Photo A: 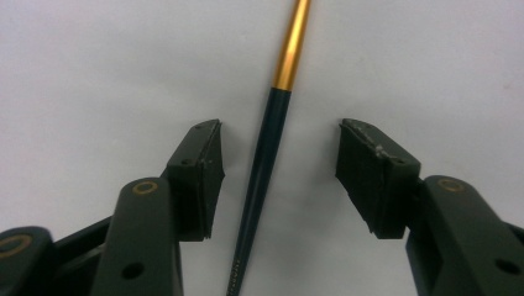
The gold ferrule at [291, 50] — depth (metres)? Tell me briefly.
0.09 m.
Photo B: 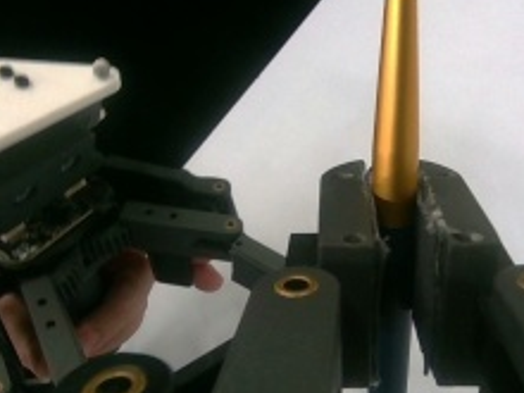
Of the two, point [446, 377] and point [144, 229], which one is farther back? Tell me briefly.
Point [144, 229] is further.
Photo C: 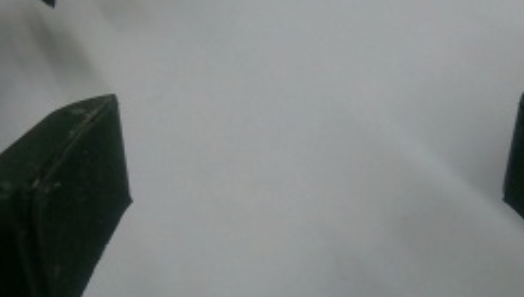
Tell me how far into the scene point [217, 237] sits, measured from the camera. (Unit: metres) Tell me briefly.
Its depth is about 0.22 m.
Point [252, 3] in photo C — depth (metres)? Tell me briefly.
Estimated at 0.31 m.
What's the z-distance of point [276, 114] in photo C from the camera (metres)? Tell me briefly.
Roughly 0.25 m from the viewpoint.
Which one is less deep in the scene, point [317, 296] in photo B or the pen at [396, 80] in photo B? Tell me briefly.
The closer one is point [317, 296] in photo B.
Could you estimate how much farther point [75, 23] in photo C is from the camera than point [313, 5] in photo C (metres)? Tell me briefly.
About 0.06 m further away.
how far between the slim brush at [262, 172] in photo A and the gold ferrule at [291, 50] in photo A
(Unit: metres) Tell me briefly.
Estimated: 0.05 m.
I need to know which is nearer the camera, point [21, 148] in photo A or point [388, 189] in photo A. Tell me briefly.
point [388, 189] in photo A
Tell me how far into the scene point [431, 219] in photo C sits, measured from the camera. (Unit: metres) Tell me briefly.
Its depth is about 0.19 m.
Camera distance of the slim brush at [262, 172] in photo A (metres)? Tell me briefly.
It's about 0.10 m away.
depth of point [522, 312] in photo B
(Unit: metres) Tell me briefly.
About 0.06 m.
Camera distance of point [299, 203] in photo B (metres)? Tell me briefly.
Somewhere near 0.33 m.
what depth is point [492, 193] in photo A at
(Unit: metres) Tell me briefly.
About 0.11 m from the camera.
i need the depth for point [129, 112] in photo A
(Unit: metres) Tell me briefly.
0.10 m.
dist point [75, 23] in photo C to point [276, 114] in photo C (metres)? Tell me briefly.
Best guess: 0.19 m.
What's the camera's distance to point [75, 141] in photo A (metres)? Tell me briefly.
0.11 m, roughly.
